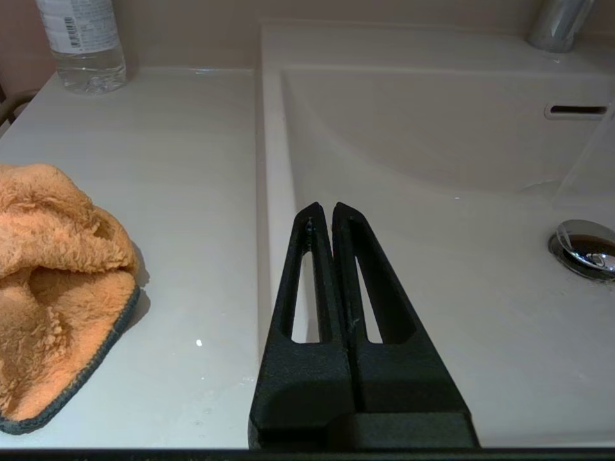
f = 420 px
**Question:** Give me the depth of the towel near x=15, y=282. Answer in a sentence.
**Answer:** Seen from the camera, the towel near x=15, y=282 lies at a depth of 7.1 in.

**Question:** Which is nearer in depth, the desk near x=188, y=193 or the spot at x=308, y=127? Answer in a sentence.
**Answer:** In the comparison between the desk near x=188, y=193 and the spot at x=308, y=127, the closer to the camera is the desk near x=188, y=193.

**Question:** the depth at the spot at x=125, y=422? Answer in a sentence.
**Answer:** The distance from the camera to the spot at x=125, y=422 is 7.7 in.

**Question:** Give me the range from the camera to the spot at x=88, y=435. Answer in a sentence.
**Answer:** The distance from the camera to the spot at x=88, y=435 is 7.4 in.

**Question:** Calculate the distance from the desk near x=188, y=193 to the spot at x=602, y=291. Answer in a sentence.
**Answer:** A straight line from the desk near x=188, y=193 to the spot at x=602, y=291 would be 13.2 in long.

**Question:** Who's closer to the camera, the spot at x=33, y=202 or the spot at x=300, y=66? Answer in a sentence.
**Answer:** Of the spot at x=33, y=202 and the spot at x=300, y=66, the lower depth value goes to the spot at x=33, y=202.

